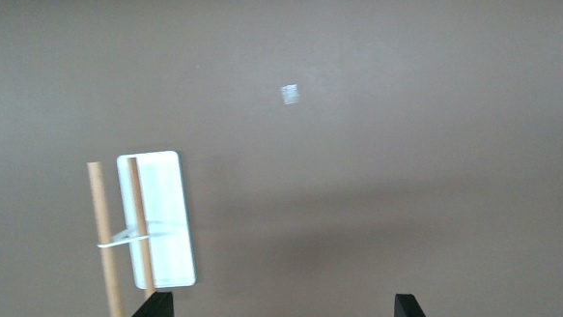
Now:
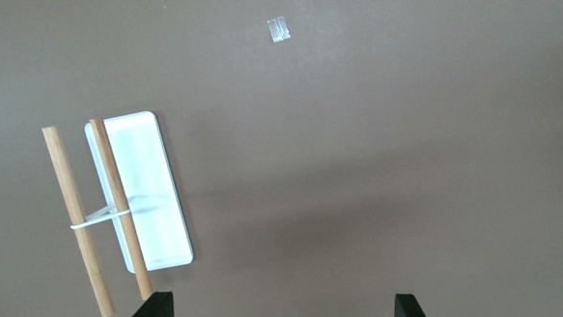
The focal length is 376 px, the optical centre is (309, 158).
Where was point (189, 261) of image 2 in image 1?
[192, 283]
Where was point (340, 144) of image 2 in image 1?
[333, 195]
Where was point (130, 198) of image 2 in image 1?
[148, 223]
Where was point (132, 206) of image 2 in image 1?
[150, 231]
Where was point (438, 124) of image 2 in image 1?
[420, 186]
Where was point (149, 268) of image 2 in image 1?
[156, 285]
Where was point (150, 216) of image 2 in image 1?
[162, 240]
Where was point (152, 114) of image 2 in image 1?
[175, 153]
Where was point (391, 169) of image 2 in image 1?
[376, 221]
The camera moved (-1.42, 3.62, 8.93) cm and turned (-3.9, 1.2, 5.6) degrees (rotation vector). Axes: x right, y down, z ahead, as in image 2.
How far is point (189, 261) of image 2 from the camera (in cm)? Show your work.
Same point in image 1: (192, 283)
Lens distortion: small
With the camera's turn undone = (192, 283) rotated by (3.9, -1.2, -5.6) degrees = (197, 267)
Disparity in x = 197 - 189 = 8 px, too small to triangulate
Estimated depth ≈ 58.5 cm
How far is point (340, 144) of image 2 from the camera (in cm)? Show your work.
Same point in image 1: (333, 195)
Lens distortion: small
With the camera's turn undone = (333, 195) rotated by (3.9, -1.2, -5.6) degrees = (327, 167)
Disparity in y = 167 - 144 = 23 px
Pixels from centre = 167 - 158 = 9 px
Depth = (focal length × move down - pixels from centre × move ahead) / disparity = (376 × 3.62 - 9 × 8.93) / 23 = (1361.12 - 80.37) / 23 = 1280.75 / 23 = 55.7 cm
